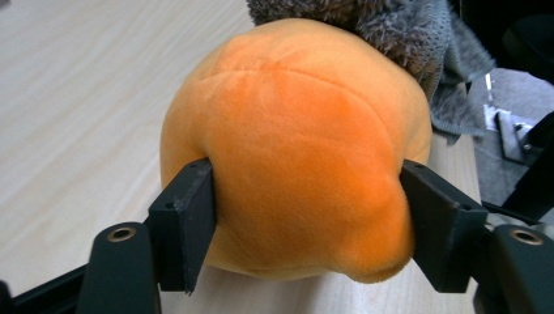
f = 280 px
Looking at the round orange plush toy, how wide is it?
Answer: 81 millimetres.
